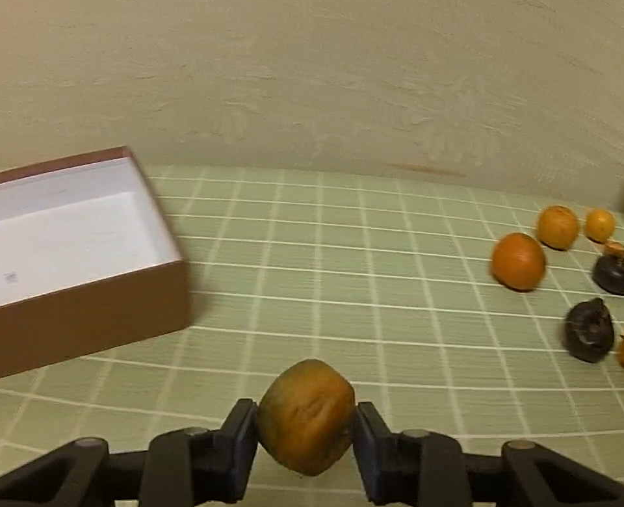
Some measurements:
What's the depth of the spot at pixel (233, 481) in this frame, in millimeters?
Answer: The depth is 97 mm.
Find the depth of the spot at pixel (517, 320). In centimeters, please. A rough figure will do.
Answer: 30 cm from the camera.
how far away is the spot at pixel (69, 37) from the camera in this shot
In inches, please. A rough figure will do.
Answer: About 17 in.
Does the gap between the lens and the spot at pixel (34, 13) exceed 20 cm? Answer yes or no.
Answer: yes
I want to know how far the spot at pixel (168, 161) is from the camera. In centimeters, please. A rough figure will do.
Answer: 49 cm or so.
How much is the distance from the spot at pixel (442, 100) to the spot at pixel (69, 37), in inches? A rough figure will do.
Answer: I get 15 in.
